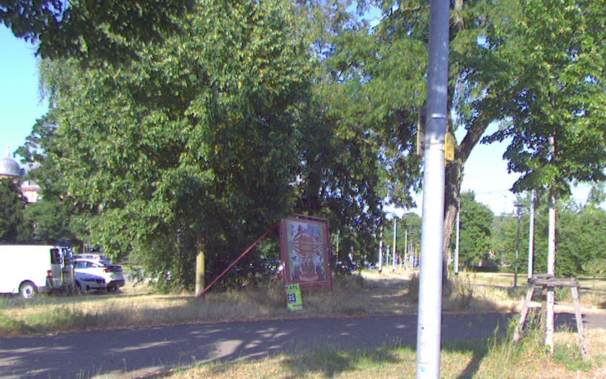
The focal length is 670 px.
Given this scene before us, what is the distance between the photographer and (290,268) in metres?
16.5

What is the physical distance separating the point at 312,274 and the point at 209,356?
9.17 m

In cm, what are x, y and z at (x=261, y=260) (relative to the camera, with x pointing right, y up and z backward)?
(-167, -275, -2664)

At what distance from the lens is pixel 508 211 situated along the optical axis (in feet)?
225

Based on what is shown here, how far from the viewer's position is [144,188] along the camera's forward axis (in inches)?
663

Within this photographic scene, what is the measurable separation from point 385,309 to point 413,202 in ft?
48.0

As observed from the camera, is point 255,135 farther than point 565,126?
Yes

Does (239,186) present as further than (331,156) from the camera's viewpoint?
No

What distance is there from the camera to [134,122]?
14.7 m

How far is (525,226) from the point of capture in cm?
6424

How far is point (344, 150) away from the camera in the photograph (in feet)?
72.9

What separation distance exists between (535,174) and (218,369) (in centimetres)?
480

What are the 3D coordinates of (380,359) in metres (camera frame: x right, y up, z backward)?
(1.05, -2.21, -8.90)

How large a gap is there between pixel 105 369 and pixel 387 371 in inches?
133

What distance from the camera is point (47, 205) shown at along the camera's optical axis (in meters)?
66.3

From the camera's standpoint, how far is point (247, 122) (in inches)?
564

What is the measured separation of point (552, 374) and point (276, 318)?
6977mm

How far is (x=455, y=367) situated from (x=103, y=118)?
9.76 meters

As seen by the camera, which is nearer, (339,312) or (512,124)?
(512,124)

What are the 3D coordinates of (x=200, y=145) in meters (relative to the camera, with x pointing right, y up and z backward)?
(-2.24, 0.91, -14.73)

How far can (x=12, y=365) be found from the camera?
7707 millimetres

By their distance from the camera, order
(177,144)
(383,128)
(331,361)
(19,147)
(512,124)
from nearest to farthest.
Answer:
(331,361) < (512,124) < (177,144) < (383,128) < (19,147)

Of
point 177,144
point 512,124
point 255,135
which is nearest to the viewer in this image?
point 512,124
